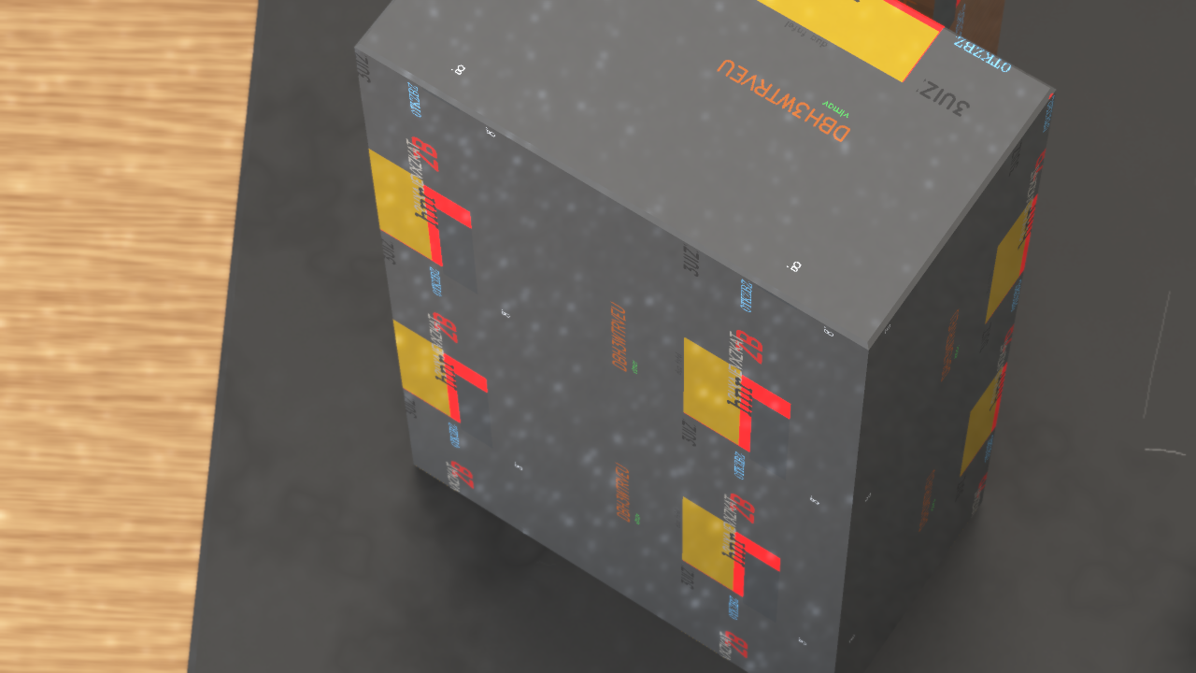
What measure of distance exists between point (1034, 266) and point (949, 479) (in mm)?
88

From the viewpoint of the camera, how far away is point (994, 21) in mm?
802

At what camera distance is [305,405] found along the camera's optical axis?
0.816 metres

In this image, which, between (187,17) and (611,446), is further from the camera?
(187,17)

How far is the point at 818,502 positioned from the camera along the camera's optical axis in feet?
2.270

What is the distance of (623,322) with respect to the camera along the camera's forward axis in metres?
0.680

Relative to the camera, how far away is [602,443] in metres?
0.733

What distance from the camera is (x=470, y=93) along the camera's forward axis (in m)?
0.650

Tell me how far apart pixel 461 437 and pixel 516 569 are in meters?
0.036

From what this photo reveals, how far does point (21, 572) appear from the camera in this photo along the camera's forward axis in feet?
5.556

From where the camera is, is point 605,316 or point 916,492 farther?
point 916,492

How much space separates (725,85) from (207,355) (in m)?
1.109

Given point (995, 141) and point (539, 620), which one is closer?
point (995, 141)

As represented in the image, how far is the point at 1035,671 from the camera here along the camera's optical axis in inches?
30.96

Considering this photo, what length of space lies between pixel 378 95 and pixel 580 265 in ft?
0.152

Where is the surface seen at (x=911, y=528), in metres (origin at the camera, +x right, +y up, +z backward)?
(0.061, -0.038, -0.747)

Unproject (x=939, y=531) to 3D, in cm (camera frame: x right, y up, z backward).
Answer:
(6.9, -4.0, -77.6)
